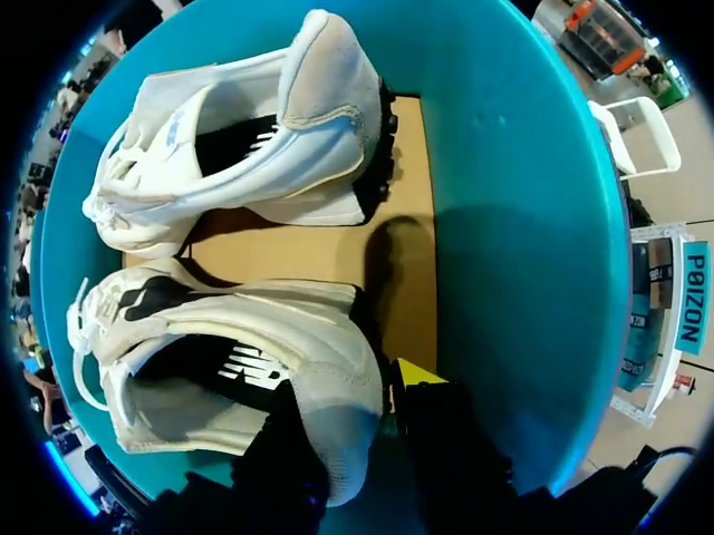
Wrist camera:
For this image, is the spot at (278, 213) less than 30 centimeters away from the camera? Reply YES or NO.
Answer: YES
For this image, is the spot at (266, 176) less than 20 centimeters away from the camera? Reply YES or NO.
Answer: YES
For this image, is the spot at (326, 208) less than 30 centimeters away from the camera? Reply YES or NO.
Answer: YES
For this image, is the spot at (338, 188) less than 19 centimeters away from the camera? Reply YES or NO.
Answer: YES
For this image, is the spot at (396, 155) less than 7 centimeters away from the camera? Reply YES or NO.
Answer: NO
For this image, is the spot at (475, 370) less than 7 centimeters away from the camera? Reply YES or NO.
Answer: NO
